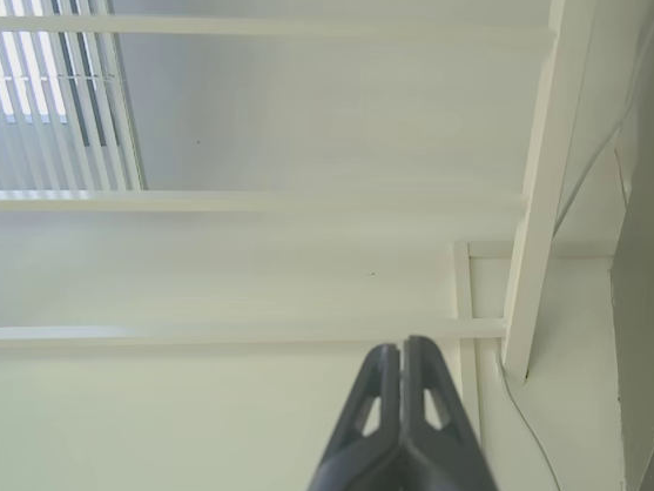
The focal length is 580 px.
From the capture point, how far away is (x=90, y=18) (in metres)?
0.681

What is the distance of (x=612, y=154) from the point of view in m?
1.000

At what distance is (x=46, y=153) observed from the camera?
3.185 feet

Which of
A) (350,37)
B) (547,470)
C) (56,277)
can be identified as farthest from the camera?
(56,277)

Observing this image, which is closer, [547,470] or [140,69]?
[547,470]

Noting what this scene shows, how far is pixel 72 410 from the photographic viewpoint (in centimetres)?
87.6

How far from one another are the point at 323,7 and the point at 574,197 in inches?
20.05

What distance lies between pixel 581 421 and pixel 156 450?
0.654 m

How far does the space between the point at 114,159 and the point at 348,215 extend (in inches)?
14.20

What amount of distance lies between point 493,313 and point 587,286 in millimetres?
182

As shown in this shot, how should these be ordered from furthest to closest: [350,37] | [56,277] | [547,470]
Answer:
[56,277]
[547,470]
[350,37]

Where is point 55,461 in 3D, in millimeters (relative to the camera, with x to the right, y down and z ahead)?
(-391, 312, 848)

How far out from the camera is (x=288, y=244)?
0.969 metres

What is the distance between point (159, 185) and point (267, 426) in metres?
0.454

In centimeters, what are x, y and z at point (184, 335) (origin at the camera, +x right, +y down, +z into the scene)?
(-21.7, 14.0, 90.6)

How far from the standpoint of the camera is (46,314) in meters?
0.924

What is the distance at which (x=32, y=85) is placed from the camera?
2.832ft

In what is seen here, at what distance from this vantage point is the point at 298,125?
1014 mm

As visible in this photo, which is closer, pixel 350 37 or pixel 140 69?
pixel 350 37

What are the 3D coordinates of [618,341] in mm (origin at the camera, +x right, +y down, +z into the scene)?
(476, 156, 891)

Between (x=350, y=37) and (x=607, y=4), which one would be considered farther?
(x=607, y=4)

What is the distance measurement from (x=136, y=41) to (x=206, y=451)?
2.086 ft

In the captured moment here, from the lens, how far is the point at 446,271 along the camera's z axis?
950mm
